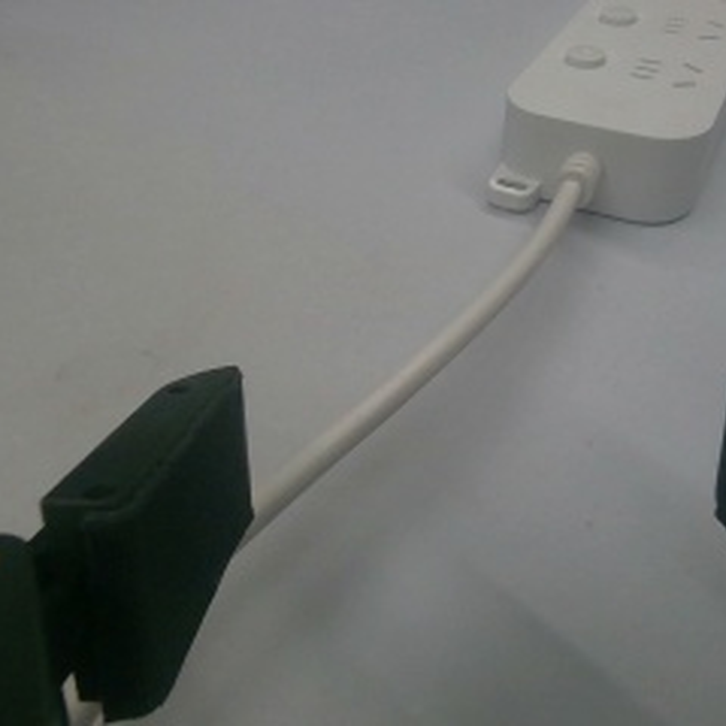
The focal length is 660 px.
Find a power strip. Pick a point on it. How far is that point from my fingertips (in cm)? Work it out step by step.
Where the fingertips would meet: pixel (461, 413), depth ≈ 11.2 cm
Power strip: pixel (621, 95), depth ≈ 20.9 cm
Ahead = object depth - fingertip depth = 20.9 - 11.2 = 9.7 cm
Right of the fingertips ≈ 5.9 cm
Down from the fingertips ≈ -9.4 cm
Total distance = √(ahead² + right² + down²) = √(9.7² + 5.9² + (-9.4)²) = 14.7 cm
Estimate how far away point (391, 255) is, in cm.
21.0
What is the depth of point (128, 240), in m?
0.222
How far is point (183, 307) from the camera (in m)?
0.198
